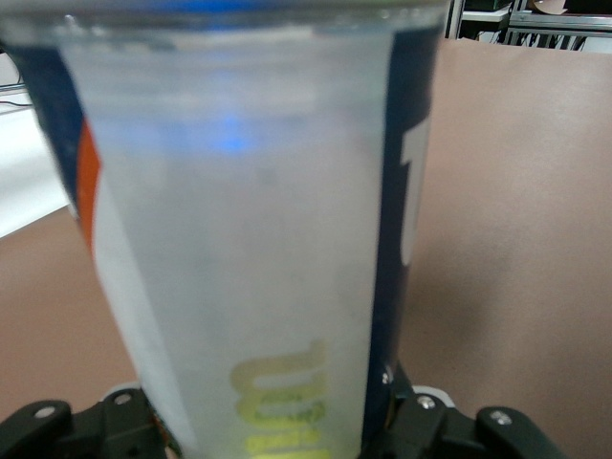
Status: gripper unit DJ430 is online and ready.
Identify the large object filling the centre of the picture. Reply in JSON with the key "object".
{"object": "translucent plastic container"}
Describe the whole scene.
A translucent plastic container with dark blue, orange and white markings fills much of the view, close to the camera, with black gripper parts at the bottom on either side of it. Behind it is a plain brown surface. Some metal framing is visible in the top right corner, and a bright white area is at the left edge.
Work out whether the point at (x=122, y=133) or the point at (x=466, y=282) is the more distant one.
That's the point at (x=466, y=282).
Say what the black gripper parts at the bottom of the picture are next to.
The translucent plastic container.
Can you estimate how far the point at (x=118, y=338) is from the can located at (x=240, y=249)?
Roughly 9.7 inches.
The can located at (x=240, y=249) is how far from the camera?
Roughly 2.6 inches.
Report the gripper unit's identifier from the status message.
The gripper unit's identifier is DJ430.
